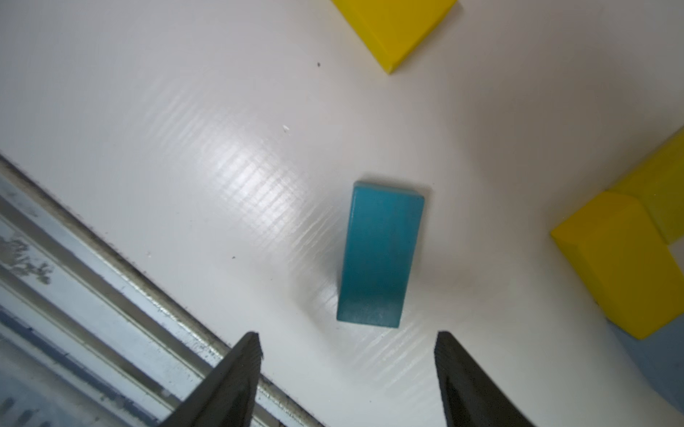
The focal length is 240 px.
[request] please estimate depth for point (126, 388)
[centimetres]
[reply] 13.6 centimetres
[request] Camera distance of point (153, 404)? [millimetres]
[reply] 139 millimetres
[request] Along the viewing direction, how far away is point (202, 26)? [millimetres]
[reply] 96 millimetres
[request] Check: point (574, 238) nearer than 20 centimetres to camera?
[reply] yes
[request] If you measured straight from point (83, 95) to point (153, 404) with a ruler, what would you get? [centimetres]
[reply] 15.2 centimetres
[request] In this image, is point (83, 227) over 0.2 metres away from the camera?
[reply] no
